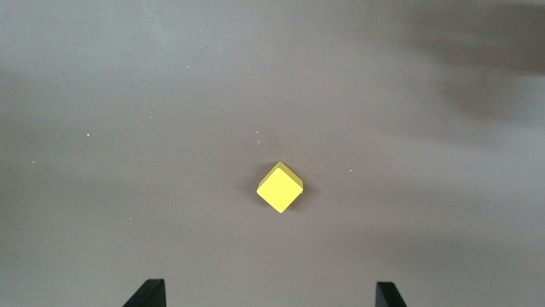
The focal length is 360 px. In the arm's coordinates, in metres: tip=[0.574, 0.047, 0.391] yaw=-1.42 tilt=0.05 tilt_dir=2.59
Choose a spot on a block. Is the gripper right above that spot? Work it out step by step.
Block: pixel (280, 187)
Spot straight below the gripper: (296, 159)
Gap right in the image ~ -0.023 m
Gap up in the image ~ -0.032 m
Image right, in the arm's axes = (cos(yaw), sin(yaw)) = (cos(-1.42), sin(-1.42)) = (0.150, -0.989)
Image up, in the arm's axes = (-sin(yaw), cos(yaw)) = (0.989, 0.150)
Move = gap right * image right + gap up * image up = -0.023 * (0.150, -0.989) + (-0.032) * (0.989, 0.150) = (-0.035, 0.018) m
Target = tip + move = (0.574, 0.047) + (-0.035, 0.018) = (0.539, 0.065) m
Distance to move = sqrt((-0.035)**2 + 0.018**2) = 0.039 m
Lined up (within 0.02 m)? 0.039 >= 0.02, so no
